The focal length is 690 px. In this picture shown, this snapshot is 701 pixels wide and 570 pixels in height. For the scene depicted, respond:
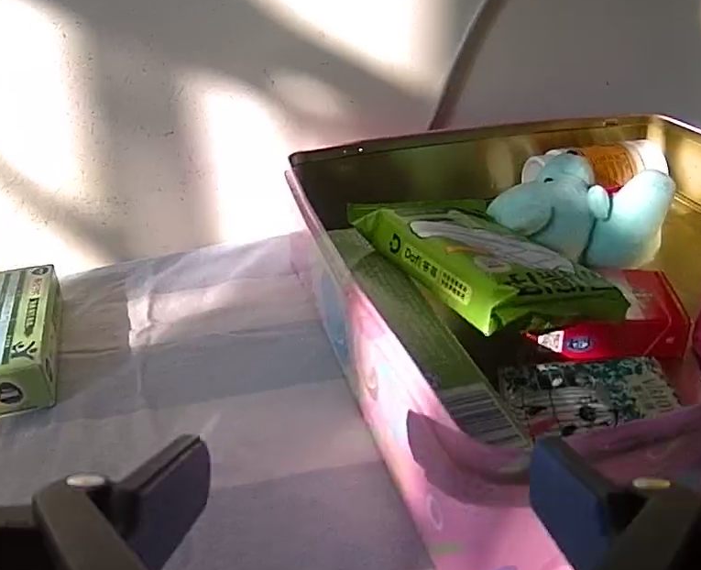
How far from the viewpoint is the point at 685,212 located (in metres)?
0.487

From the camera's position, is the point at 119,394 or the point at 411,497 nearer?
the point at 411,497

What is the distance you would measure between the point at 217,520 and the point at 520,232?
222 millimetres

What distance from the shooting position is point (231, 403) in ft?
1.071

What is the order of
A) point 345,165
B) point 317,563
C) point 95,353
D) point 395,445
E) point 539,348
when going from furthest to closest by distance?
point 345,165, point 95,353, point 539,348, point 395,445, point 317,563

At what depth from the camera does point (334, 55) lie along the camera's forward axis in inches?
17.97

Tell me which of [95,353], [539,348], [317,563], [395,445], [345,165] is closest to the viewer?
[317,563]

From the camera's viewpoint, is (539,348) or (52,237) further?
(52,237)

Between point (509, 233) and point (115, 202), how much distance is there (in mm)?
275

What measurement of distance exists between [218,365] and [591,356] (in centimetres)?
19.3

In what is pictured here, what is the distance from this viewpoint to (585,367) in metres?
0.290

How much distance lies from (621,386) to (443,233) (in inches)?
4.42

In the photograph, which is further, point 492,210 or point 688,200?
point 688,200

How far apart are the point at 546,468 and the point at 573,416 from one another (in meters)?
0.146

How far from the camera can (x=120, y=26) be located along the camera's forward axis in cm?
40.5

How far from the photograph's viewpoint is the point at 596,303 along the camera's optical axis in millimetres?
306

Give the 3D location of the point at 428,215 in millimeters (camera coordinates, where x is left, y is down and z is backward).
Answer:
(-40, -36, -349)

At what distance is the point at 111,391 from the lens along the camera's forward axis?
33.8 cm

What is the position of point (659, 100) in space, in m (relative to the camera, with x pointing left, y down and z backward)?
(-0.273, -0.165, -0.549)

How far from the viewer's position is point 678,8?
508mm

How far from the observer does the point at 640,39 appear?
514 millimetres

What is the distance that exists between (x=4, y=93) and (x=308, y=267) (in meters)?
0.238

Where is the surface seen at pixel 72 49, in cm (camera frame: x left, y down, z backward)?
(18.2, -15.4, -40.2)
